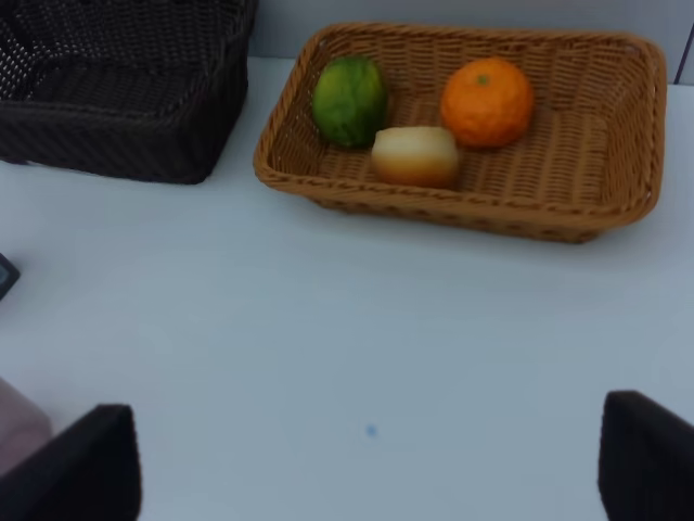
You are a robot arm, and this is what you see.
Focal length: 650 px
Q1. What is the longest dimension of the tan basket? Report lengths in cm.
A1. 29.7

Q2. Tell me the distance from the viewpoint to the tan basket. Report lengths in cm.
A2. 45.6

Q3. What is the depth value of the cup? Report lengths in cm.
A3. 43.2

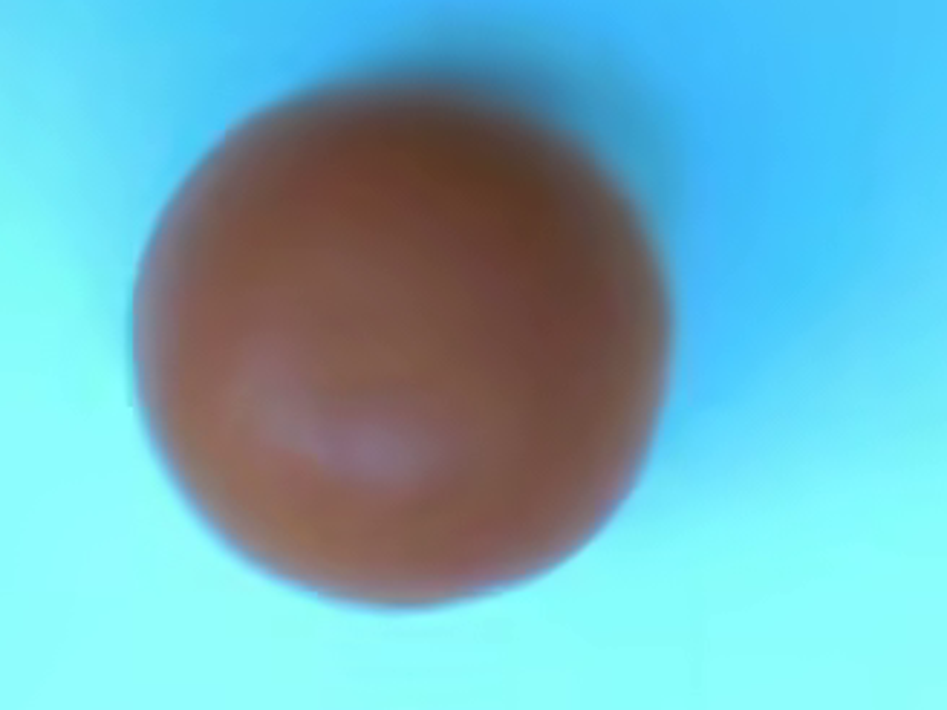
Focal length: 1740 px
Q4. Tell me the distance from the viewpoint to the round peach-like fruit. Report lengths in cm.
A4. 19.2

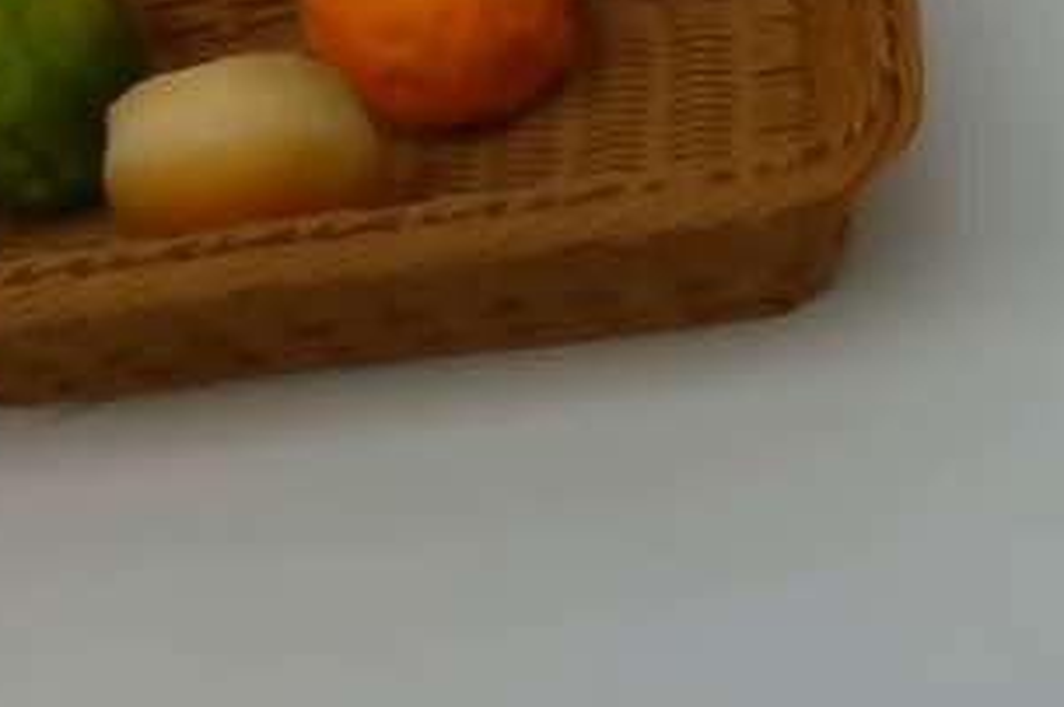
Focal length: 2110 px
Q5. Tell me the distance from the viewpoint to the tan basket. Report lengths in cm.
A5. 50.9

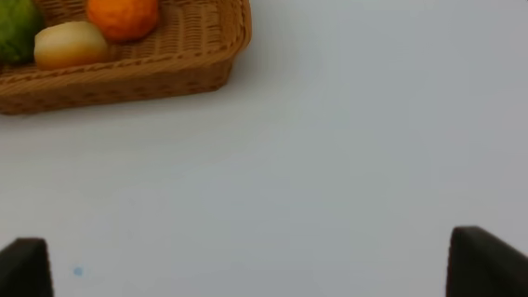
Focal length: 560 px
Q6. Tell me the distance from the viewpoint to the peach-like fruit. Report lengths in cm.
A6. 50.5

